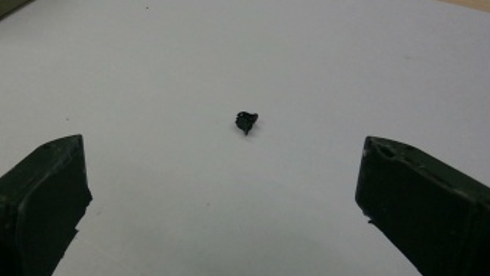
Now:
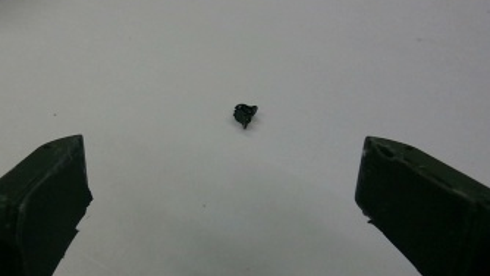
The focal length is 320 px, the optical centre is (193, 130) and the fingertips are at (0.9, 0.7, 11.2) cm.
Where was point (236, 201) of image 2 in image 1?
[238, 201]
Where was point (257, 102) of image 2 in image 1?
[257, 110]
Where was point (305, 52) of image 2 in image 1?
[303, 66]
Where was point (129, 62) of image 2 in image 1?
[136, 72]
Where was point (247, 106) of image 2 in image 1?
[248, 114]
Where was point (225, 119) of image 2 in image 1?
[227, 126]
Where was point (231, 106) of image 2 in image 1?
[233, 113]
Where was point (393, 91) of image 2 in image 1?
[388, 103]
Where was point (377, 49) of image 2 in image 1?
[371, 64]
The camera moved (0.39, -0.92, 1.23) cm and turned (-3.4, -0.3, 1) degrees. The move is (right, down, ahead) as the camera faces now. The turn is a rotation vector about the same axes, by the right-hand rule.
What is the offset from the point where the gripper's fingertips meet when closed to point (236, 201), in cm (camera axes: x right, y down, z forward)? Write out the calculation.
Same point in image 1: (238, 201)
Lens distortion: small
With the camera's turn undone = (238, 201) rotated by (3.4, 0.3, -1) degrees = (240, 181)
Parallax in y = 181 - 201 = -20 px
Pixels from centre = 181 - 130 = 51 px
Depth = (focal length * move down - pixels from centre * move ahead) / parallax = (320 * (-0.92) - 51 * 1.23) / (-20) = (-294.4 - 62.73) / (-20) = -357.13 / (-20) = 17.9 cm
Right of the camera = (x - centre x) * depth / focal length = (236 - 193) * 17.9 / 320 = 2.4 cm
Down from the camera = (y - centre y) * depth / focal length = (201 - 130) * 17.9 / 320 = 4.0 cm
From the fingertips = (right, down, depth) - fingertips = (2.4, 4.0, 17.9) - (0.9, 0.7, 11.2) = (1.5, 3.3, 6.7) cm
Between the fingers? no
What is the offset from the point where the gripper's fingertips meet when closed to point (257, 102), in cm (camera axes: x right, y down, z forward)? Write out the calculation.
Same point in image 1: (257, 110)
Lens distortion: small
With the camera's turn undone = (257, 110) rotated by (3.4, 0.3, -1) degrees = (259, 90)
Parallax in y = 90 - 102 = -12 px
Pixels from centre = 90 - 130 = -40 px
Depth = (focal length * move down - pixels from centre * move ahead) / parallax = (320 * (-0.92) - (-40) * 1.23) / (-12) = (-294.4 - (-49.2)) / (-12) = -245.2 / (-12) = 20.4 cm
Right of the camera = (x - centre x) * depth / focal length = (257 - 193) * 20.4 / 320 = 4.1 cm
Down from the camera = (y - centre y) * depth / focal length = (102 - 130) * 20.4 / 320 = -1.8 cm
From the fingertips = (right, down, depth) - fingertips = (4.1, -1.8, 20.4) - (0.9, 0.7, 11.2) = (3.2, -2.5, 9.2) cm
Between the fingers? no
